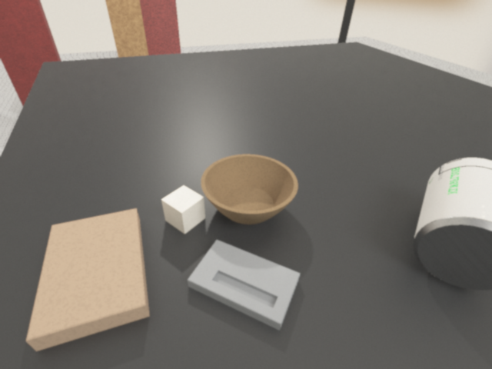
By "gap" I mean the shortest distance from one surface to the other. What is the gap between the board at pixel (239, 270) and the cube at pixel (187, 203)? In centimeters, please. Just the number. 3.5
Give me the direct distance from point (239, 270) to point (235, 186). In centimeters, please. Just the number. 11.9
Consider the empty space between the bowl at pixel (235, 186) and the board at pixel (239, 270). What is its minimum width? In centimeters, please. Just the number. 2.5
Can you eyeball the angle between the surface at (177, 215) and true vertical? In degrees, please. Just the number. 1
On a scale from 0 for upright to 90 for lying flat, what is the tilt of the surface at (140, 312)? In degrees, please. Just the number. 0
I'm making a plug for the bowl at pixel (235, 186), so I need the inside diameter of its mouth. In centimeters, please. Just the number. 9.3
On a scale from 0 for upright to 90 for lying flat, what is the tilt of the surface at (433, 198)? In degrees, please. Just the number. 24
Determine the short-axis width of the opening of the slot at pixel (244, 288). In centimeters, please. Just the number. 1.0
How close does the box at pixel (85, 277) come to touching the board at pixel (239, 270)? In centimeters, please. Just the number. 3.3
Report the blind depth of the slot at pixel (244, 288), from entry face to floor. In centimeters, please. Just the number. 0.4
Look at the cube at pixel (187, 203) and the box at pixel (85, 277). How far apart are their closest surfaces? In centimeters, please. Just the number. 2.5
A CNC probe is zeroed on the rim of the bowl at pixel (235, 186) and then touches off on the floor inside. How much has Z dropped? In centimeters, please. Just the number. 3.2
